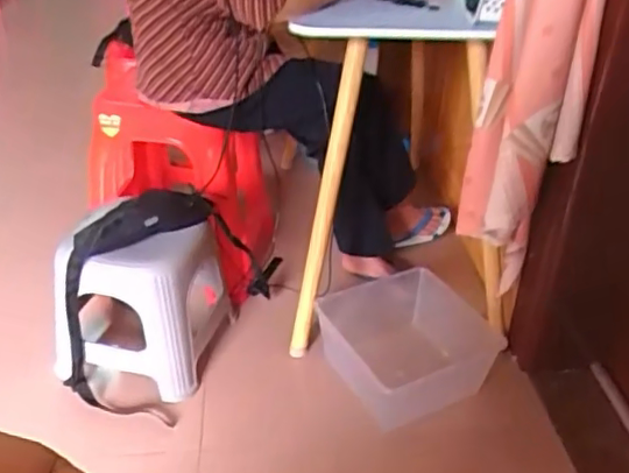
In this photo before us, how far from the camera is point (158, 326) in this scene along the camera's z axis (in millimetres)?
1341

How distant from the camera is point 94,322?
1631 mm

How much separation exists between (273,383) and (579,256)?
69.5 cm

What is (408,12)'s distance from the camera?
1390mm

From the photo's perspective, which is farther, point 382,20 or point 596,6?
point 382,20

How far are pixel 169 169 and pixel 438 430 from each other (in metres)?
1.037

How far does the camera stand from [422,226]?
6.101 feet

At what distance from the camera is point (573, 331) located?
1436 millimetres

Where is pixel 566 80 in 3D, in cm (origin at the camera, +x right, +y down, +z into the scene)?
(42.5, -26.2, 111.4)

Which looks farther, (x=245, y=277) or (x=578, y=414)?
(x=245, y=277)

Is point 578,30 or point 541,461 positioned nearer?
point 578,30

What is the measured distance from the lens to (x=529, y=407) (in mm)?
1368

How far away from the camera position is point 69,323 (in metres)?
1.362

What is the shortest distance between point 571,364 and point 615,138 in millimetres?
534

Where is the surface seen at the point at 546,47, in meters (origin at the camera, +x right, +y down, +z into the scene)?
(0.377, -0.307, 1.072)

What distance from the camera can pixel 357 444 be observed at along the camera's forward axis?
133.4 centimetres

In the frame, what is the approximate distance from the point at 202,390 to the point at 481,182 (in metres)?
0.732

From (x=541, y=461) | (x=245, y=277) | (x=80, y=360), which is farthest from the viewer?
(x=245, y=277)

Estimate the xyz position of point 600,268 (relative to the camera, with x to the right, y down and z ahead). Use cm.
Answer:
(58.5, 6.6, 135.8)

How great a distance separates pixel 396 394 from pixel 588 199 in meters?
0.527

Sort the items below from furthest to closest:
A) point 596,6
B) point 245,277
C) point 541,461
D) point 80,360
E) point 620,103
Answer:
1. point 245,277
2. point 80,360
3. point 541,461
4. point 620,103
5. point 596,6

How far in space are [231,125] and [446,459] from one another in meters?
0.832

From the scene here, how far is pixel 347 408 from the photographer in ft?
4.487
